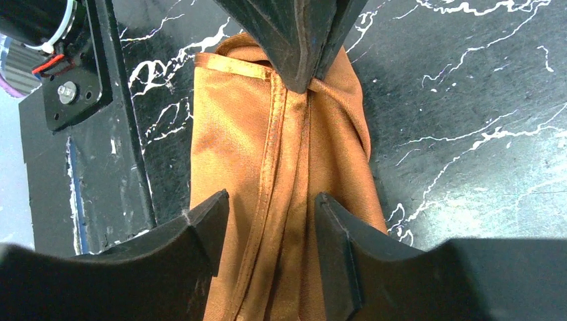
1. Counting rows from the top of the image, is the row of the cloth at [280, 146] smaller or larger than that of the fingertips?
smaller
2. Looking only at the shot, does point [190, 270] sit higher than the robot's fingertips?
no
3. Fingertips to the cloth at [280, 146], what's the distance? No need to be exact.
3 cm
